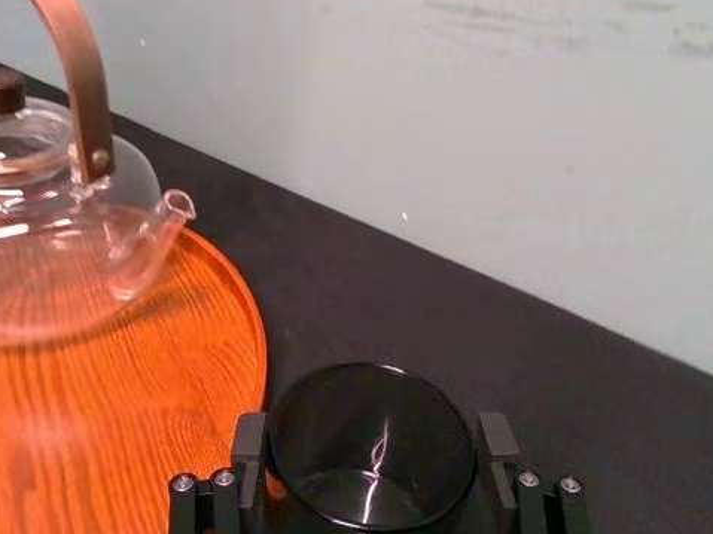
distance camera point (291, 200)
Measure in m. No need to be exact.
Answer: 0.46m.
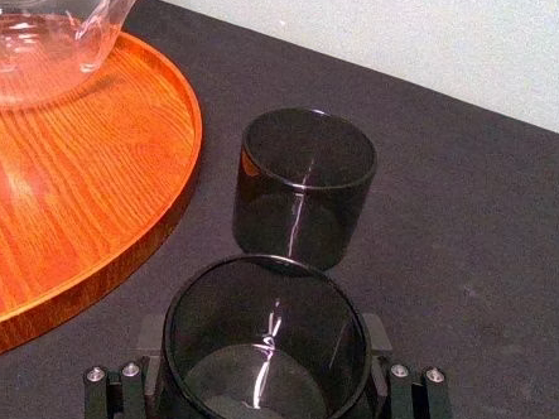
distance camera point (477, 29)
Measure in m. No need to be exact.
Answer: 0.39m.
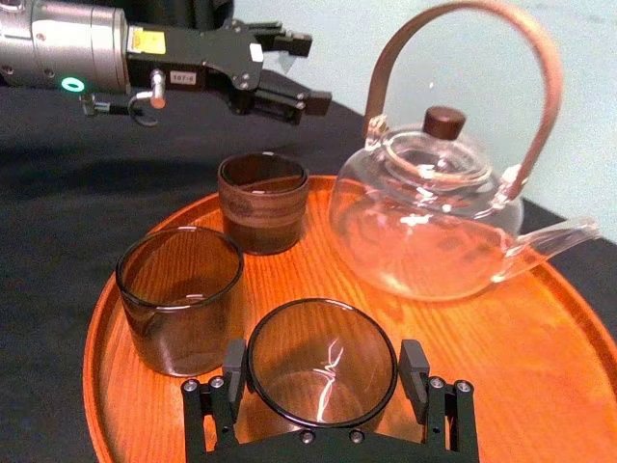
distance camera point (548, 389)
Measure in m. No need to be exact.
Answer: 0.23m.
